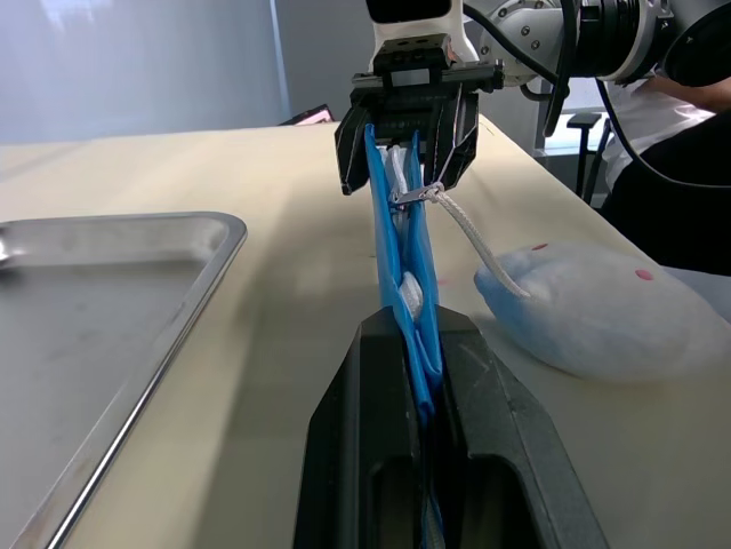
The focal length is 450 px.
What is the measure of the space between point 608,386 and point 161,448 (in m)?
0.169

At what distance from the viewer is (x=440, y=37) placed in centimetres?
22.6

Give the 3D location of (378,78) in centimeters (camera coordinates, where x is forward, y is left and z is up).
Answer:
(23.2, -0.7, 10.1)

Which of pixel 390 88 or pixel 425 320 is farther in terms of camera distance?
pixel 390 88

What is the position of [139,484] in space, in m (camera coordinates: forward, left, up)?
(0.150, 0.076, -0.071)

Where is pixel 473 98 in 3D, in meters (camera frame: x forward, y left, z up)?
(0.220, -0.054, 0.086)

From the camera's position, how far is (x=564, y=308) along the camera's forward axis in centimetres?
16.1

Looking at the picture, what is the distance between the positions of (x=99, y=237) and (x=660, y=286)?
0.332m

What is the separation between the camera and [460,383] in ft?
0.216

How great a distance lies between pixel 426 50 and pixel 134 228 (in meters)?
0.225

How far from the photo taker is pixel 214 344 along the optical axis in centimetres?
21.4

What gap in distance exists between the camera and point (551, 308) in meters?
0.163

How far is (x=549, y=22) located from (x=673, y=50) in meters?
0.085

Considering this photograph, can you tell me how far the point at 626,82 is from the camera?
31.0 centimetres

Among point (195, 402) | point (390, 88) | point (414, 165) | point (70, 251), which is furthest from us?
point (70, 251)

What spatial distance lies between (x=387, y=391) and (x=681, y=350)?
14.5 cm

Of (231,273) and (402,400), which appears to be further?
(231,273)

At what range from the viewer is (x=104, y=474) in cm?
15.1

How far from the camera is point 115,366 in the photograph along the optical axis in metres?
0.205

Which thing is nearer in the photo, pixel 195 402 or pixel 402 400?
pixel 402 400

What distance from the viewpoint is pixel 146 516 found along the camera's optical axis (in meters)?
0.139

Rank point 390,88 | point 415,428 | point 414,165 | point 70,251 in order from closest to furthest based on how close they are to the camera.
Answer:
point 415,428 < point 414,165 < point 390,88 < point 70,251

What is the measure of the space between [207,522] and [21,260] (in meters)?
0.282
